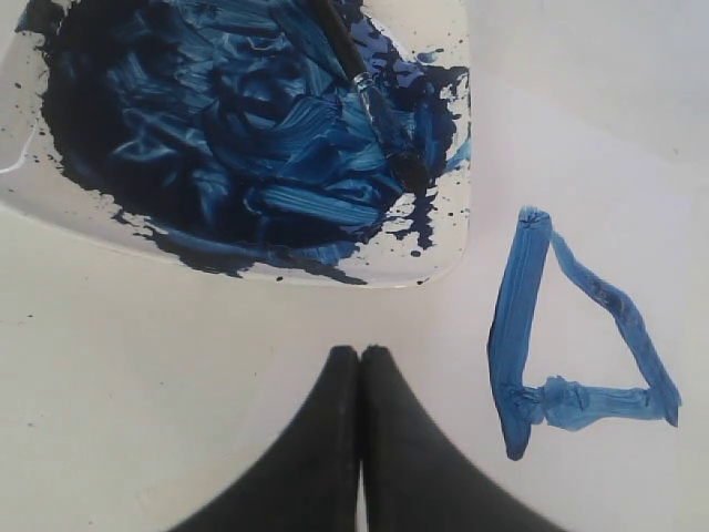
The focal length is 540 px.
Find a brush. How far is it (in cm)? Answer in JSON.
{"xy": [355, 65], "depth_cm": 32.4}
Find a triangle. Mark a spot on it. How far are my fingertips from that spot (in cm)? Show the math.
Where the fingertips would meet: at (361, 386), depth ≈ 12.0 cm
Triangle: at (515, 321), depth ≈ 29.5 cm
Ahead = object depth - fingertip depth = 29.5 - 12.0 = 17.5 cm
Right of the fingertips ≈ 8.5 cm
Down from the fingertips ≈ 1.2 cm
Straight-line distance = sqrt(ahead^2 + right^2 + down^2) = sqrt(17.5^2 + 8.5^2 + 1.2^2) = 19.5 cm
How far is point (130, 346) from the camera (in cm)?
24.0
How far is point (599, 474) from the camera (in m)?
0.27
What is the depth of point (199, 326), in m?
0.25
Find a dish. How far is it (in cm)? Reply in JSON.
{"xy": [443, 228], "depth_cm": 28.6}
